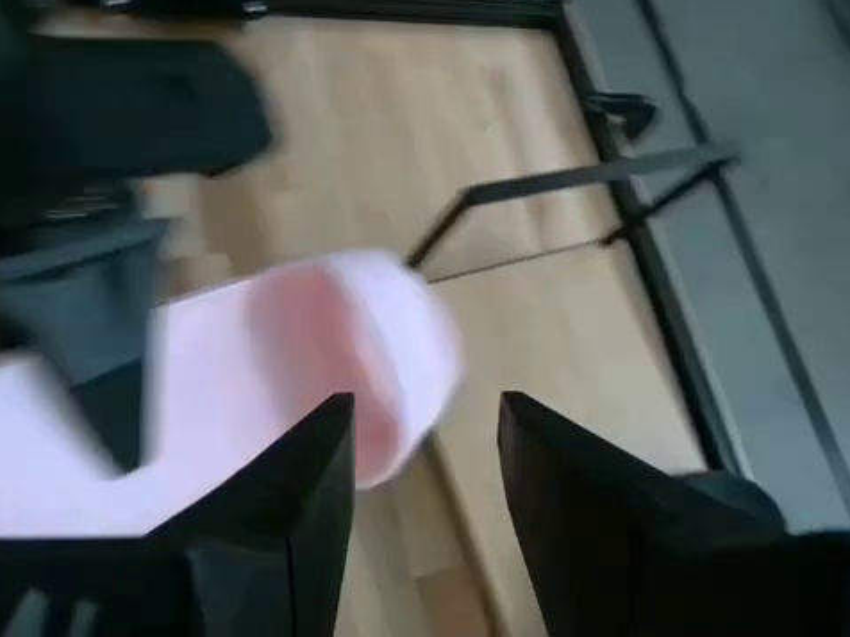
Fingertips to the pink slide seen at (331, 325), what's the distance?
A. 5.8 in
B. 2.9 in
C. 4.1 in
C
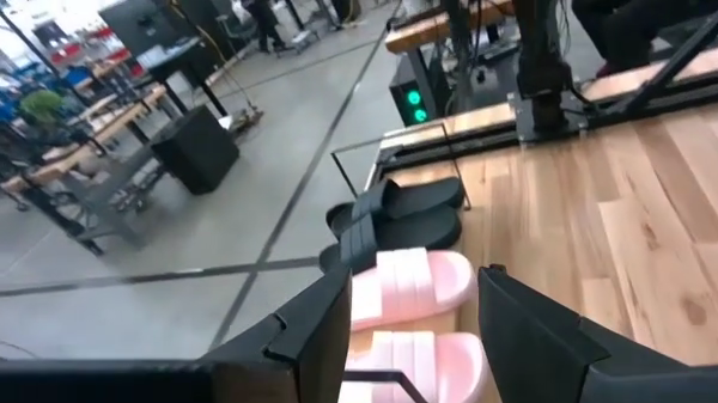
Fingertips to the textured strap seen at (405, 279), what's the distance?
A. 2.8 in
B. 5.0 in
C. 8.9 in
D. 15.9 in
D
